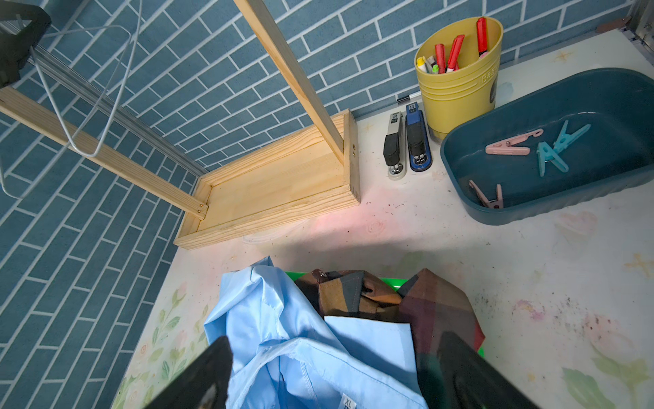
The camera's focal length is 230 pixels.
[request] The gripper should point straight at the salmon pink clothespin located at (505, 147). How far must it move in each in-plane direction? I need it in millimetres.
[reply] 289 right, then 7 up
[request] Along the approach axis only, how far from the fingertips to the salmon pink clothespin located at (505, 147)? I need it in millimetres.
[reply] 329
